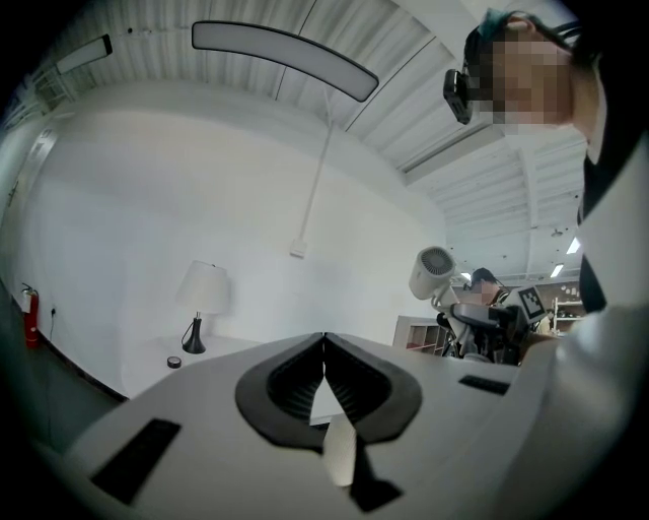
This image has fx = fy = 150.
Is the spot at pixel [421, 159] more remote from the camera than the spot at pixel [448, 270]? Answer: yep
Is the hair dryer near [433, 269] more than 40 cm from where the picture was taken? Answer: nope
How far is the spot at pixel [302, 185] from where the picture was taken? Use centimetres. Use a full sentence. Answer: The z-distance from the camera to the spot at pixel [302, 185] is 101 cm.
